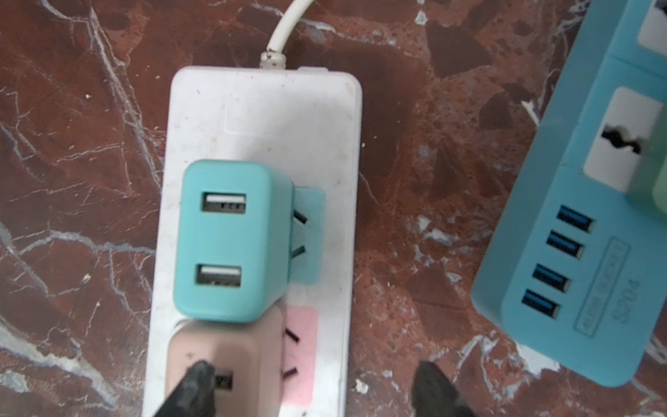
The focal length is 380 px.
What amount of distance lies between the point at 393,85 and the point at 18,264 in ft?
0.661

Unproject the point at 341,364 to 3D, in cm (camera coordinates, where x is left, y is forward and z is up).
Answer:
(-0.2, 14.9, -5.4)

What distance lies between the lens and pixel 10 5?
0.178 metres

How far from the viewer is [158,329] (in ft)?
0.493

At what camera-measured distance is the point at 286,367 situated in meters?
0.149

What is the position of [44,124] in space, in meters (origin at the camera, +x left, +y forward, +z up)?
(0.147, 0.179, 0.040)

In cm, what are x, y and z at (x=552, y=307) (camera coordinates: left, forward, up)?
(-7.9, 14.8, -3.3)

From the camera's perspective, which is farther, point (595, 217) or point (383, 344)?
point (383, 344)

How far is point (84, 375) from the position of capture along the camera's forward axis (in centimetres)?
18.3

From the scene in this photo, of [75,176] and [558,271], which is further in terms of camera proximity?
[75,176]

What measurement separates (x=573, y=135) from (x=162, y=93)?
7.03 inches

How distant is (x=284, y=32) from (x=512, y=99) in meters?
0.107

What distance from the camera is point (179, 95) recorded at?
14.7 cm

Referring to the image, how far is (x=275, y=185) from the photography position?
0.349 ft

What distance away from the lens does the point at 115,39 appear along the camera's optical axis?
17.7 cm

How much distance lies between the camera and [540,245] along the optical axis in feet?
0.476

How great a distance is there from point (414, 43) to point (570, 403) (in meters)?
0.161

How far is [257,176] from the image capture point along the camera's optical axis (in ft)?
0.332

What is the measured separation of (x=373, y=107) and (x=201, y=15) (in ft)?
0.313

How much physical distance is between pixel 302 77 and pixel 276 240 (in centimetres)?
6.7

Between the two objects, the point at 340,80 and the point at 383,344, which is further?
the point at 383,344
